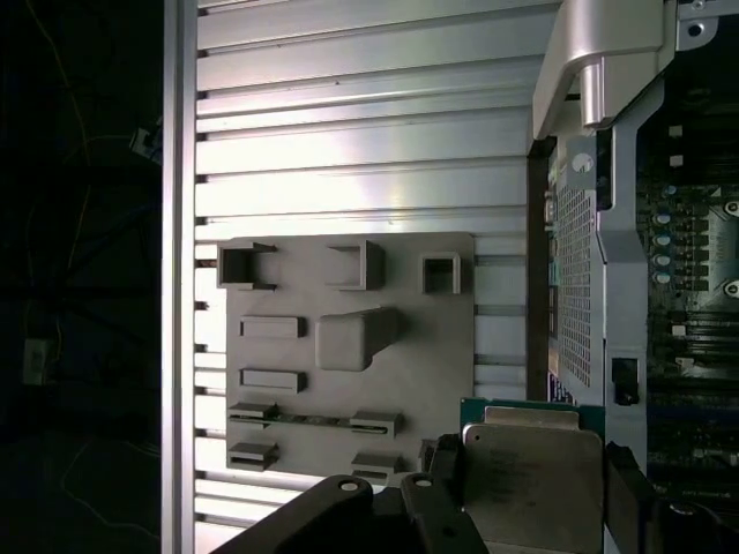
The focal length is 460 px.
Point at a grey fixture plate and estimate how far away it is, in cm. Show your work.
Location: (417, 380)
Edge pixels: (228, 357), (474, 351)
Size in the image = √((474 - 228)² + (357 - 351)²) = 246 px
Physical size ≈ 21.4 cm
Distance from the camera = focal length × physical size / size in the image = 460 × 21.4 / 246 = 40.0 cm
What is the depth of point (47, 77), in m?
1.380
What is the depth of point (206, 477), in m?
0.425
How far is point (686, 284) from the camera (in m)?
0.311
